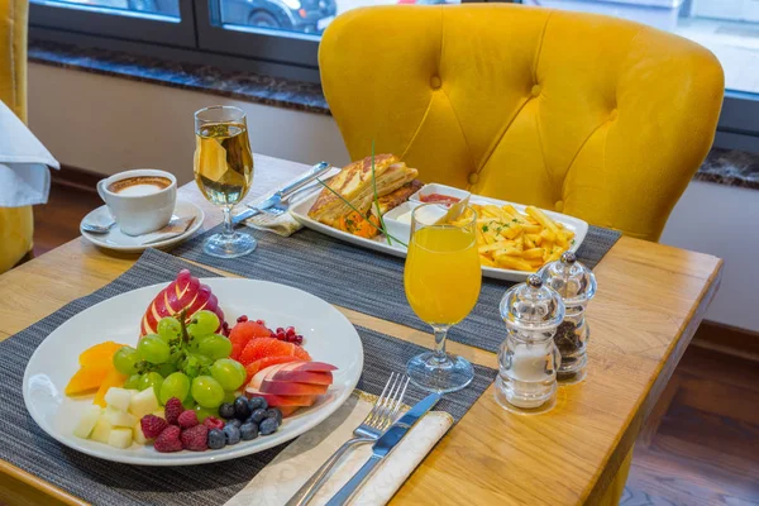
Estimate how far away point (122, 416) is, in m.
0.792
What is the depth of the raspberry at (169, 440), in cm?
77.8
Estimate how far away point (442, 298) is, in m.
0.920
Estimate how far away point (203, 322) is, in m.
0.869
